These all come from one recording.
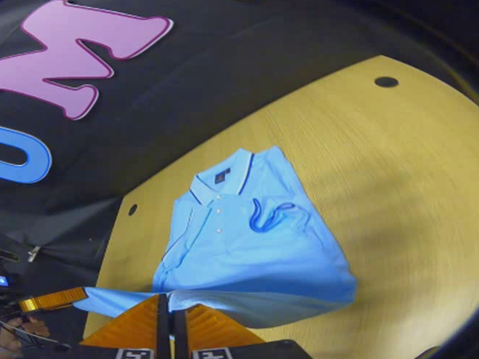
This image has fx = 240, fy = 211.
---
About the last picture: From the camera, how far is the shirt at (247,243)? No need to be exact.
About 36 centimeters

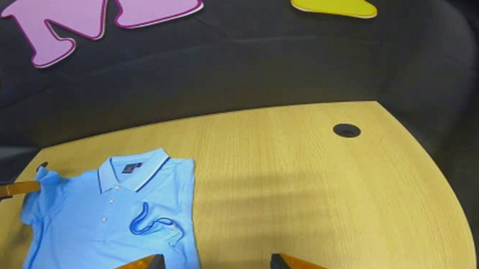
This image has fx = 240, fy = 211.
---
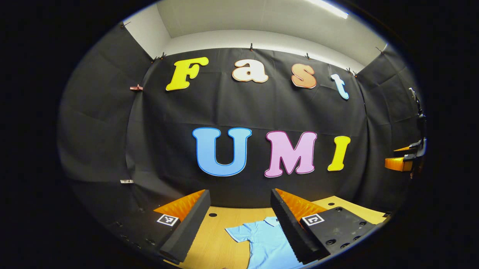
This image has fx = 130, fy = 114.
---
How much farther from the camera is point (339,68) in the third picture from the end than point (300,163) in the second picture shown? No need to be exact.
9 centimeters

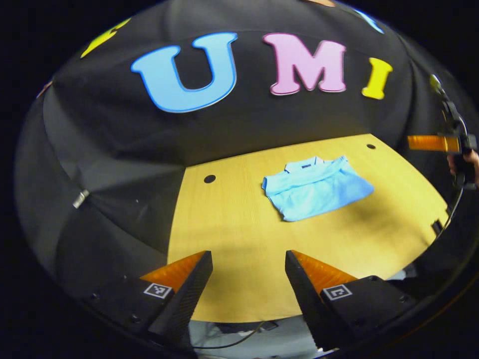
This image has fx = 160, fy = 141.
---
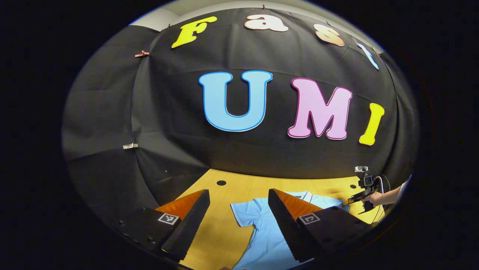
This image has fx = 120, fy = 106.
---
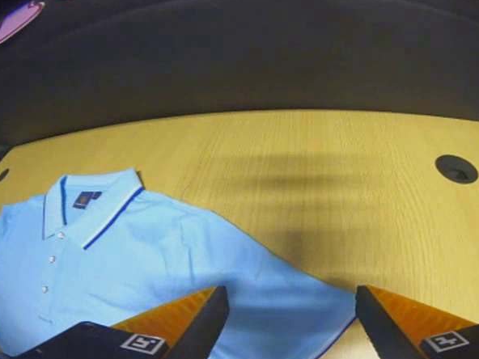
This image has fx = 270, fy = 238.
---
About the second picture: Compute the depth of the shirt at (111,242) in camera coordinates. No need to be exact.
About 30 centimeters

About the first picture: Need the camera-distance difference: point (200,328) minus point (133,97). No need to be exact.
About -39 centimeters

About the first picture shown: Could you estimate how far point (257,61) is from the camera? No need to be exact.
About 48 centimeters

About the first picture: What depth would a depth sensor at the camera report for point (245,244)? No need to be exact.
About 36 centimeters

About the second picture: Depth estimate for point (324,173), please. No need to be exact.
About 38 centimeters

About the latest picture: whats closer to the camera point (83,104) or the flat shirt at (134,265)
The flat shirt at (134,265)

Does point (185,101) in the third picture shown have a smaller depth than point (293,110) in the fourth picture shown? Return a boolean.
False

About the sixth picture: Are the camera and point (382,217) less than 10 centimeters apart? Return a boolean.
False

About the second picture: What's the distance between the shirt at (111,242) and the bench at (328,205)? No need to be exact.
About 37 centimeters

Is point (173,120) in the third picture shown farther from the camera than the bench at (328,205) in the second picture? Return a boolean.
True

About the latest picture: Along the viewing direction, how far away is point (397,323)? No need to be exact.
About 8 centimeters

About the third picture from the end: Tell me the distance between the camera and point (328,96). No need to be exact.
About 45 centimeters

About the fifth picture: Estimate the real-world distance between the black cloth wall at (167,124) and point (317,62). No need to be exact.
About 87 centimeters

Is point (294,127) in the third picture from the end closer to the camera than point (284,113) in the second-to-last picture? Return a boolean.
False

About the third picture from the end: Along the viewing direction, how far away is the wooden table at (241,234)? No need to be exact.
About 42 centimeters

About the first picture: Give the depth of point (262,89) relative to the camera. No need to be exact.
About 56 centimeters

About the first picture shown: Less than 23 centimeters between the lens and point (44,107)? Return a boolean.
False

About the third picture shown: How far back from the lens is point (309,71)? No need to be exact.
About 75 centimeters

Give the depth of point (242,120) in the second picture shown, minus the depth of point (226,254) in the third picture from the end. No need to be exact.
19 centimeters

